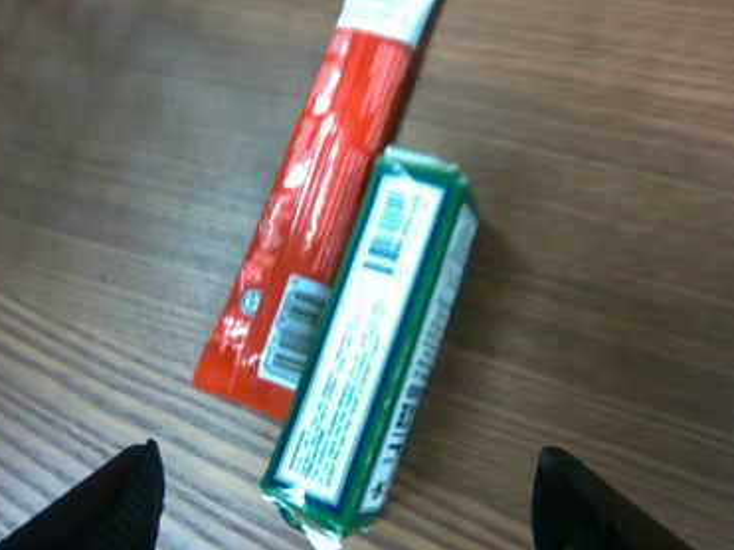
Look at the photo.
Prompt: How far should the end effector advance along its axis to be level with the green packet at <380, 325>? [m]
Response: 0.067 meters

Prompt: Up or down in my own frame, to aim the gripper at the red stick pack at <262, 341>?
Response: down

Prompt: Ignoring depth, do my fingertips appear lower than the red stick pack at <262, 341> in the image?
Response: yes

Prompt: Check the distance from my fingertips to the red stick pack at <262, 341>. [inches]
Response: 4.0 inches

